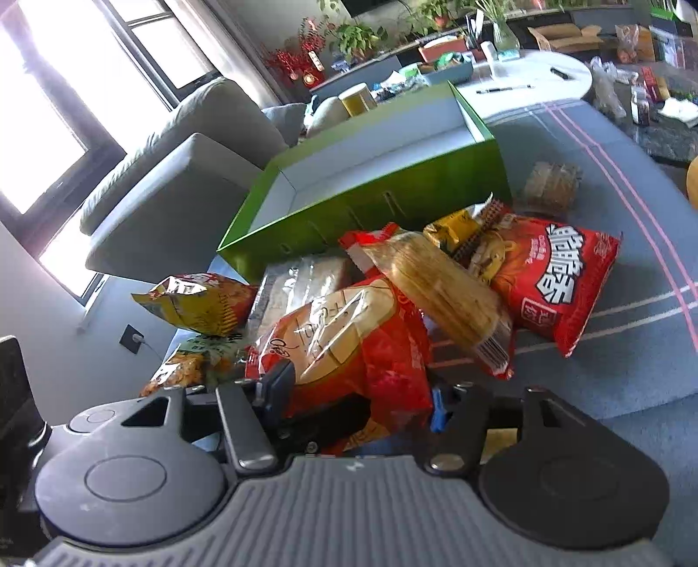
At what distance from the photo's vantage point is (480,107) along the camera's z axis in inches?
21.76

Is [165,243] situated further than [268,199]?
Yes

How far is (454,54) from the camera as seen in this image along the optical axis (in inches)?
28.80

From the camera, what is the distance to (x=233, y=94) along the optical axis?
446mm

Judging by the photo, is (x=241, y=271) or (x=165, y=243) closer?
(x=241, y=271)

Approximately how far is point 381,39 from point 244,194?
187.6cm

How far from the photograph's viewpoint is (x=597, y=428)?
0.185 feet

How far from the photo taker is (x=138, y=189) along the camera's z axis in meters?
0.46

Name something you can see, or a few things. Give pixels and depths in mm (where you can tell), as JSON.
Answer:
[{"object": "empty green box", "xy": [371, 187], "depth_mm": 220}, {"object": "red noodle bag", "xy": [563, 271], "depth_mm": 142}, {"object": "yellow chip bag", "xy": [201, 301], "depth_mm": 219}, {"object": "big red rice-cracker bag", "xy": [349, 344], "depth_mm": 118}, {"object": "small clear packet", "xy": [552, 187]}]

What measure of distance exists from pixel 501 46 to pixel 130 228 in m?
1.09

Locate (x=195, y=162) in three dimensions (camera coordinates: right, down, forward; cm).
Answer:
(-22.4, -18.1, 39.9)

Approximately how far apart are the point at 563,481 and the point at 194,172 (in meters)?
0.50

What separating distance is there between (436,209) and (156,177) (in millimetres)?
441

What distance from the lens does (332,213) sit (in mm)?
241

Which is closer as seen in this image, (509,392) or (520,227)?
(509,392)

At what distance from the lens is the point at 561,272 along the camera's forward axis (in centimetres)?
14.2

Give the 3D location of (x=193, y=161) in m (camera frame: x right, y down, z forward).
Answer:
(-0.226, -0.183, 0.397)

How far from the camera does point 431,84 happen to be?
28.15 inches
